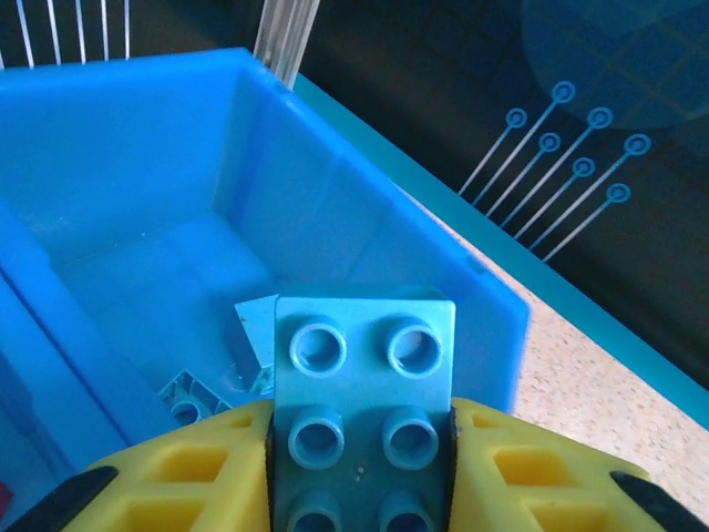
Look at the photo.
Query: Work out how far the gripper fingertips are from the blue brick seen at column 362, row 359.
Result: 2.4 cm
